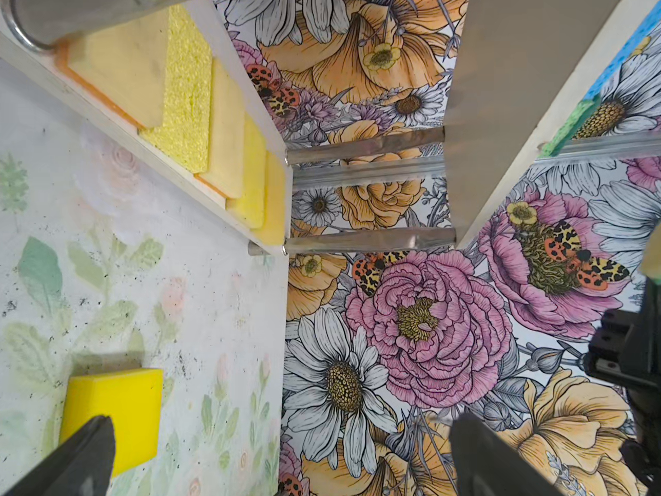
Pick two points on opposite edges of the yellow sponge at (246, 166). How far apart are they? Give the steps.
Physical size: about 12.1 cm
Edge pixels: (245, 224), (248, 116)
Apparent size = sqrt((248 - 245)^2 + (224 - 116)^2) = 108 px
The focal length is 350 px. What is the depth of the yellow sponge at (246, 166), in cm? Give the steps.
Depth = focal length * physical size / apparent size = 350 * 12.1 / 108 = 39.2 cm
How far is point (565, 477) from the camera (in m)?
0.653
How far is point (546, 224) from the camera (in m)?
0.802
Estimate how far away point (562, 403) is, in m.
0.689
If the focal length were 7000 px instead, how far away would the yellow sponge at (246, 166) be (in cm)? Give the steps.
Depth = focal length * physical size / apparent size = 7000 * 12.1 / 108 = 784.3 cm
